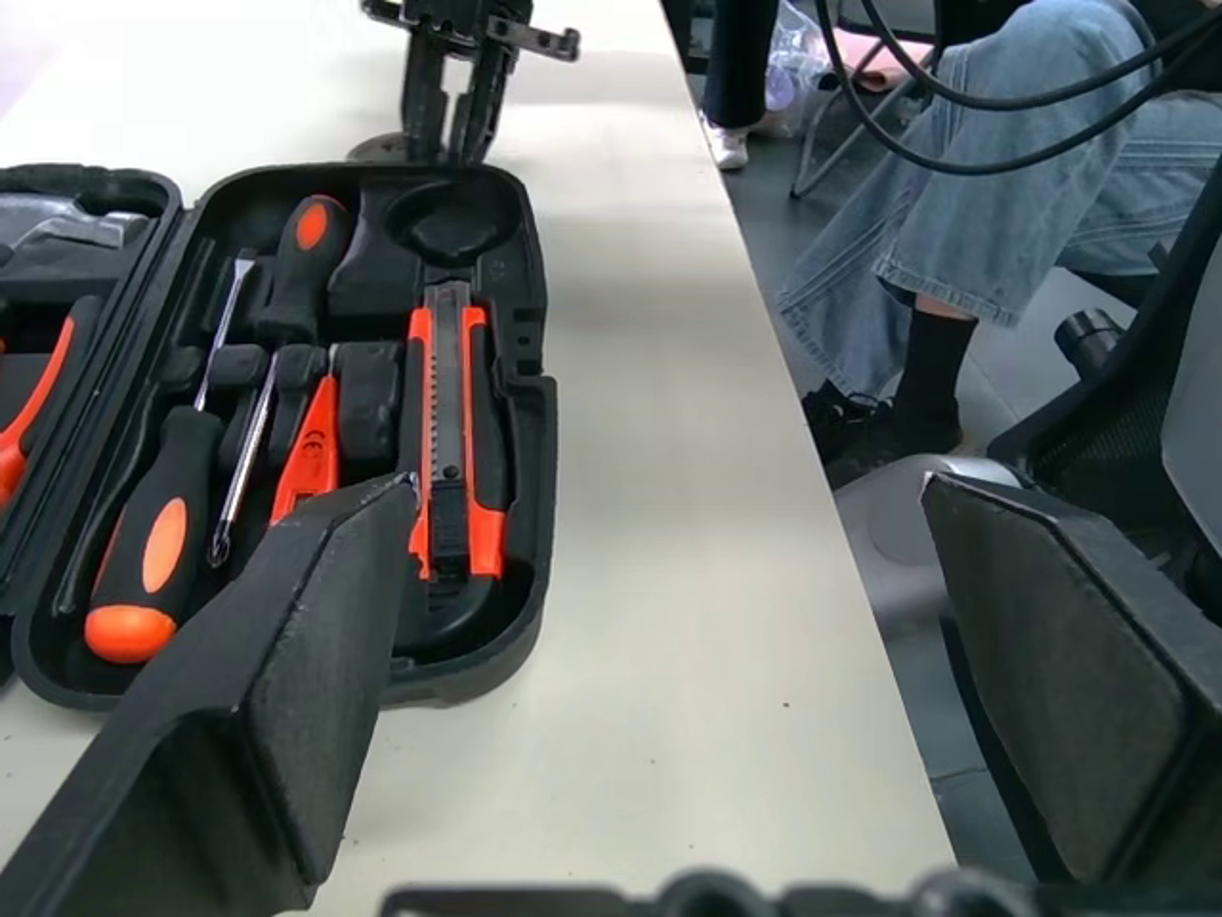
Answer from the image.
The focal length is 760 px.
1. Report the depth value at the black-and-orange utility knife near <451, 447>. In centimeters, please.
I'd estimate 24.4 cm.
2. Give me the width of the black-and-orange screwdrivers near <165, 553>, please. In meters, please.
0.024 m or so.
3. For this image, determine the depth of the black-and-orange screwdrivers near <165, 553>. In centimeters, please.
Depth: 21.1 cm.
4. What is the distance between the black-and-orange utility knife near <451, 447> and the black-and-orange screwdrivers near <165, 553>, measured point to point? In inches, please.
About 3.4 in, straight-line.
